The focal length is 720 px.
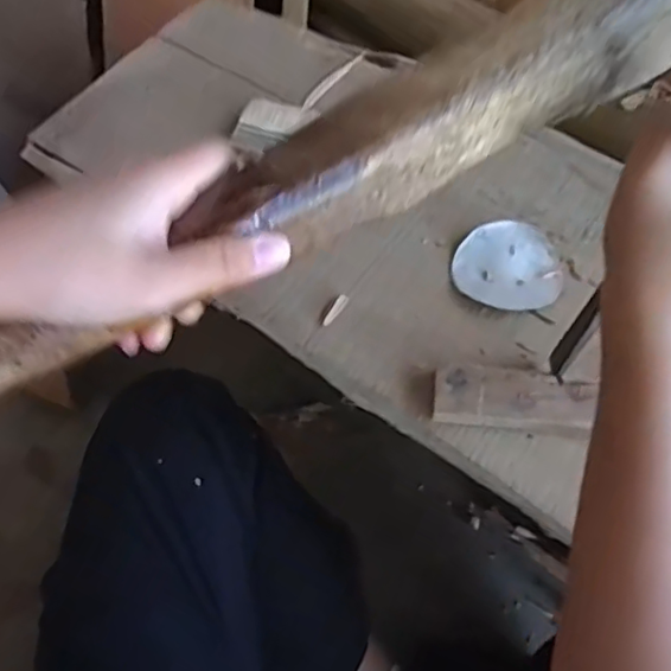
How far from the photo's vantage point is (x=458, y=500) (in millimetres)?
806

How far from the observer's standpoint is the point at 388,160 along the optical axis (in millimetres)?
312

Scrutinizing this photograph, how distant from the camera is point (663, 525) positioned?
30.9cm

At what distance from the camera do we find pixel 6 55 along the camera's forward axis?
31.52 inches

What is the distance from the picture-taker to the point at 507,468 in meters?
0.509

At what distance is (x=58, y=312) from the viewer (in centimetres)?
27.9

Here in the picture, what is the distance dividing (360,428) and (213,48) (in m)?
0.440

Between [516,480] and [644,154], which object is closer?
[644,154]

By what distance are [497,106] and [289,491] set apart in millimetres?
449

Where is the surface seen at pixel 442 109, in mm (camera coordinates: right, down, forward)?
(46, -97, 310)

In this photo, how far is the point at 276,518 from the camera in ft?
2.108

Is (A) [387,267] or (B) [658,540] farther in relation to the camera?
(A) [387,267]

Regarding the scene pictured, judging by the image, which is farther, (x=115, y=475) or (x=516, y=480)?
(x=115, y=475)

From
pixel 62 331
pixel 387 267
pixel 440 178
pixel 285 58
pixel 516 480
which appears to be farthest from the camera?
pixel 285 58

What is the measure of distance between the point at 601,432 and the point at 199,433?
0.379 m

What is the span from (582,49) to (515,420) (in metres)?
0.263

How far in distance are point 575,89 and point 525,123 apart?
28 millimetres

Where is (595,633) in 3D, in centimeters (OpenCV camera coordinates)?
(11.3, 12.9, 31.1)

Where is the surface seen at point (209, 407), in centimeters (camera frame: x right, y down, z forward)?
(-11.3, 6.4, 64.1)

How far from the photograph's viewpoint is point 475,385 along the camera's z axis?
1.681 feet

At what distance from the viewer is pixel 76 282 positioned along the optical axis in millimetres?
272

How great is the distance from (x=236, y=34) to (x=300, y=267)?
0.261 metres

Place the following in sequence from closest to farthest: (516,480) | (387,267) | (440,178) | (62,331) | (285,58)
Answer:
(62,331) → (440,178) → (516,480) → (387,267) → (285,58)
